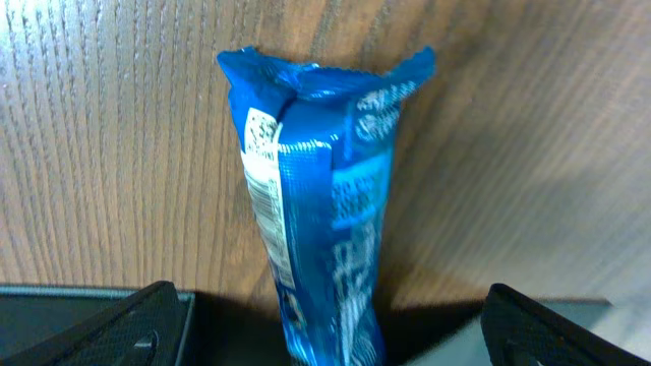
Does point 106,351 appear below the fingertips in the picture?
Yes.
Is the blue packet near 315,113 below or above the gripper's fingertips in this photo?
The blue packet near 315,113 appears above the gripper's fingertips in the photo.
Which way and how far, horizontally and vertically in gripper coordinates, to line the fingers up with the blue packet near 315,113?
Move 0.2 cm left and 5.3 cm up.
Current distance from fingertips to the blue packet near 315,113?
5.3 cm, roughly.
